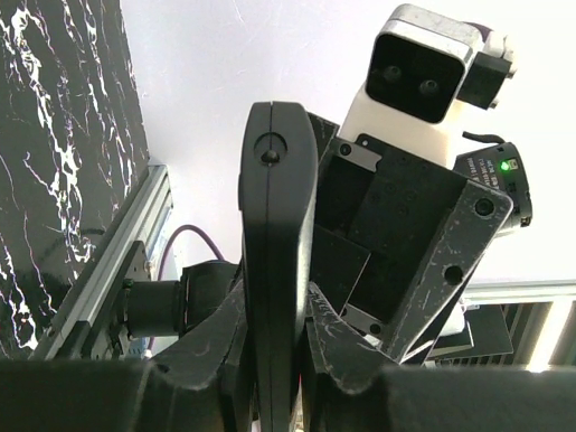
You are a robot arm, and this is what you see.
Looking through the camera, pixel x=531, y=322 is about 314 cm away.
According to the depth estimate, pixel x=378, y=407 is 4 cm from the camera.
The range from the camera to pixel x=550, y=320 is 291 cm.
